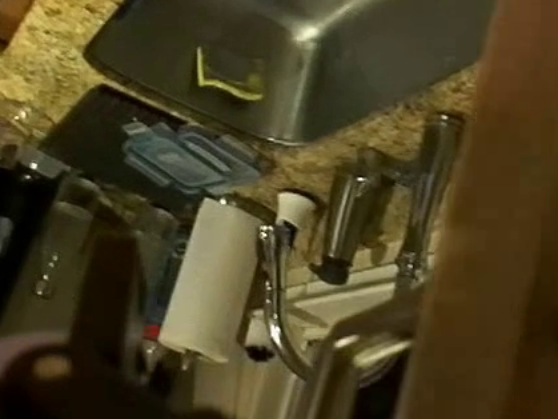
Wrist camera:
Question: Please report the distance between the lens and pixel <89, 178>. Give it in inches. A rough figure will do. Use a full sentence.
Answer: Pixel <89, 178> appears at a camera distance of 80 inches.

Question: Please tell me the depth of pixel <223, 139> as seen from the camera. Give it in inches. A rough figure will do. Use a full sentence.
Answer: Measured from the camera, pixel <223, 139> is 67 inches away.

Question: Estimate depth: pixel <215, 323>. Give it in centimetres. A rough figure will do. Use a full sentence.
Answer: The distance between the lens and pixel <215, 323> is 196 centimetres.

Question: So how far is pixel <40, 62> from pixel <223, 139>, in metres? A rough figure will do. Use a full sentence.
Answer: Measured in 3D, the distance from pixel <40, 62> to pixel <223, 139> is 0.34 metres.

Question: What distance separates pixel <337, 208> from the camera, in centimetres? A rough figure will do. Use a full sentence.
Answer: Looking through the camera, pixel <337, 208> is about 167 centimetres away.

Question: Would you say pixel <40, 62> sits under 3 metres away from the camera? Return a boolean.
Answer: True

